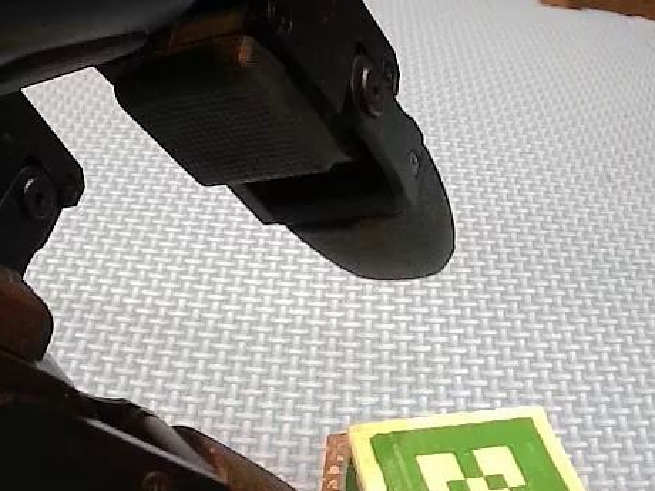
Identify whichever of the spot at pixel <422, 424> and the spot at pixel <100, 215> lies farther from the camera.
A. the spot at pixel <422, 424> B. the spot at pixel <100, 215>
Answer: B
Tell me how far it is between the spot at pixel <368, 449> and the spot at pixel <581, 382>.
A. 8 centimeters B. 6 centimeters C. 4 centimeters D. 3 centimeters
Answer: A
Could you tell me how far apart the spot at pixel <605, 423> and the spot at pixel <415, 427> really are?
A. 22 centimeters B. 13 centimeters C. 7 centimeters
Answer: C
